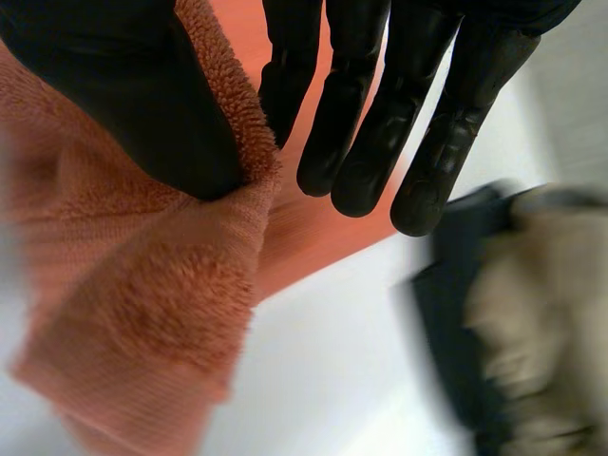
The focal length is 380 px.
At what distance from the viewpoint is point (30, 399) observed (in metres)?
0.148

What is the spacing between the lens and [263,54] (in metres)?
0.233

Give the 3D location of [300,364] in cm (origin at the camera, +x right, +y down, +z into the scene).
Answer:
(0.0, 8.2, 22.1)

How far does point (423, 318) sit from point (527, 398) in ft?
0.278

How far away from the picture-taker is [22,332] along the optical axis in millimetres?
145

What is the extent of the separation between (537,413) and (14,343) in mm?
308

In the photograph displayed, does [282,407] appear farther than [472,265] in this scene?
No

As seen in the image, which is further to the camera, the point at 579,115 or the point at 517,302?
the point at 579,115

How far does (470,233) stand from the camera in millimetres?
276

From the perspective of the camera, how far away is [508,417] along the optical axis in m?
0.266

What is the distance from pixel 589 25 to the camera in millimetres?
505

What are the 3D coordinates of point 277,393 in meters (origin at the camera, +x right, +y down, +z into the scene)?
(-0.013, 0.095, 0.209)

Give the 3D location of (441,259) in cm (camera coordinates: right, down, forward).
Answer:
(10.9, 2.7, 28.9)

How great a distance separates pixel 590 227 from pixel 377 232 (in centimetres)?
13.0

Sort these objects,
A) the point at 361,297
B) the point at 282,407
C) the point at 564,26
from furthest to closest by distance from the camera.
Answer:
the point at 564,26
the point at 361,297
the point at 282,407

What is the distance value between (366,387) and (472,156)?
0.893ft

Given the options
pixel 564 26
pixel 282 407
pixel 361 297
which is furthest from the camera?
pixel 564 26

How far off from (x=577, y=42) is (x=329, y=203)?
1.687 feet

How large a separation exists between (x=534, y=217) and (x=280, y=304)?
190mm

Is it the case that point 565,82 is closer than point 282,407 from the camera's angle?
No

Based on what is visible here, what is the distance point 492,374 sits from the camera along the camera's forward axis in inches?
10.32

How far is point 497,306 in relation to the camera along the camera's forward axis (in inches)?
10.11

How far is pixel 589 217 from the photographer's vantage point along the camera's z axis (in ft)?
0.726
